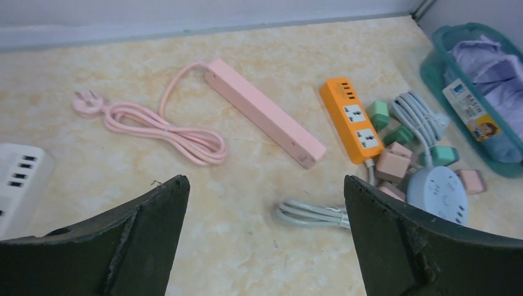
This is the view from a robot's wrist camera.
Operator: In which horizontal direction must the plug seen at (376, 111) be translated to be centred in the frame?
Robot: left
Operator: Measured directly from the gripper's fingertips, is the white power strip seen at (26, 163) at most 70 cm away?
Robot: yes
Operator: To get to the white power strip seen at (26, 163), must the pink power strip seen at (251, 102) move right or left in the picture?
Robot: left
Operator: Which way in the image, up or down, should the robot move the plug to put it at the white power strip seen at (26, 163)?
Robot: down
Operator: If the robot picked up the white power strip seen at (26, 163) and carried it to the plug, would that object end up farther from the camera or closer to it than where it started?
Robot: farther
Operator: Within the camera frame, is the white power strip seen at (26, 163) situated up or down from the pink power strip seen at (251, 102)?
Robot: down
